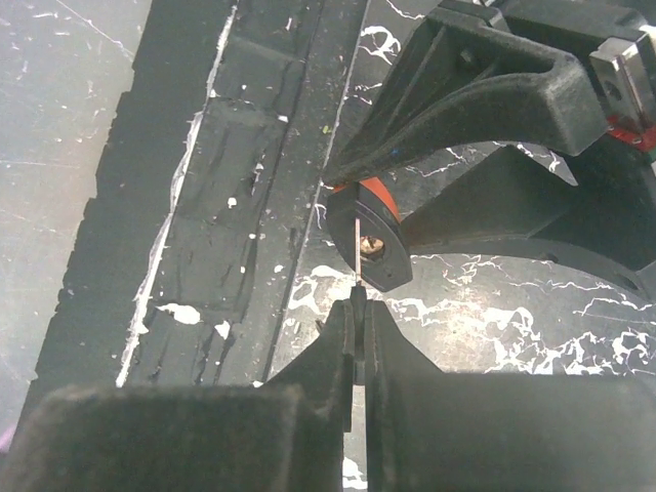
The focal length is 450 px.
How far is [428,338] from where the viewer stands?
0.37 metres

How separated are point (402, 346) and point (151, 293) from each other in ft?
0.89

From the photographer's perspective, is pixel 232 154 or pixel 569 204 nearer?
pixel 569 204

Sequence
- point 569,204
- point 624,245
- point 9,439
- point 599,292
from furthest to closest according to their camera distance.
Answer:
1. point 599,292
2. point 9,439
3. point 569,204
4. point 624,245

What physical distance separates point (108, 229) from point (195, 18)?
0.556 feet

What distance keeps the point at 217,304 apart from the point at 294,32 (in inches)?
8.80

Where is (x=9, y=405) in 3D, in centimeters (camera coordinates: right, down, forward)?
(-21.3, 10.7, 31.5)

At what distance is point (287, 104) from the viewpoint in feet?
1.17

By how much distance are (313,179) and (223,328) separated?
0.13m

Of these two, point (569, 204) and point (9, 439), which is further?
point (9, 439)

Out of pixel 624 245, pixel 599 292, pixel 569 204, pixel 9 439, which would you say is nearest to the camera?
pixel 624 245

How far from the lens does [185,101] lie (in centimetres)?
34.1

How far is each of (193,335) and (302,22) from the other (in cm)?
26.1

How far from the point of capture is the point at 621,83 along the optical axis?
99 millimetres

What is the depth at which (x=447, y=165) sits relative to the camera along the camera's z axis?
37.6 cm

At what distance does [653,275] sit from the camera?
125 millimetres

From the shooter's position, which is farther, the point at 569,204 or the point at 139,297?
the point at 139,297

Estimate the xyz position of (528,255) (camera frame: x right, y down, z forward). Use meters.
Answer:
(0.080, 0.004, 0.170)

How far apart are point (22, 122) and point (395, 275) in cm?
29.2

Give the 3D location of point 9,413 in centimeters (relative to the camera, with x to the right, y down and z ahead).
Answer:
(-21.3, 11.3, 31.5)

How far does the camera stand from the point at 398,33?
374 mm

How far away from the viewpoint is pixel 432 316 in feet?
1.21

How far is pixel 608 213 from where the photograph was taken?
141mm
